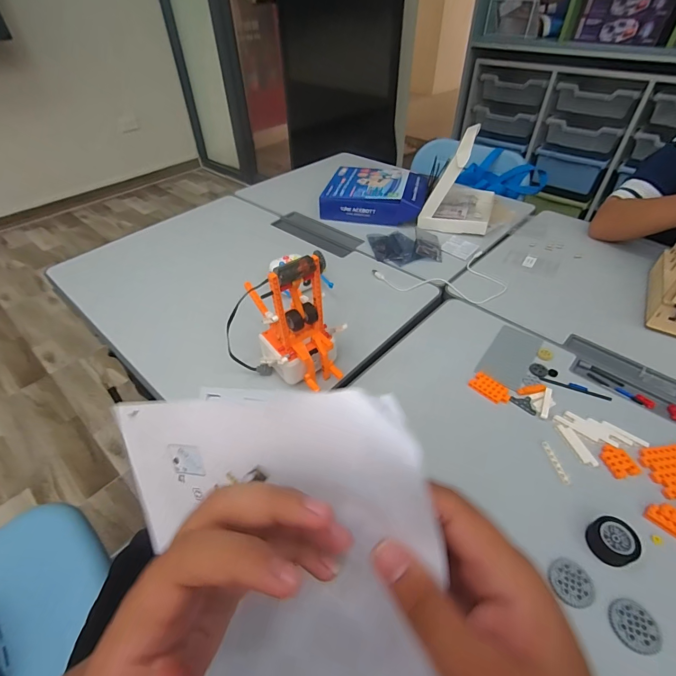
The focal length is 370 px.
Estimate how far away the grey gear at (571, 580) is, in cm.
36.2
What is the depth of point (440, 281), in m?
0.71
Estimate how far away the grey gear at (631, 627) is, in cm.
33.5
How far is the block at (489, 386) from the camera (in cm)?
53.0
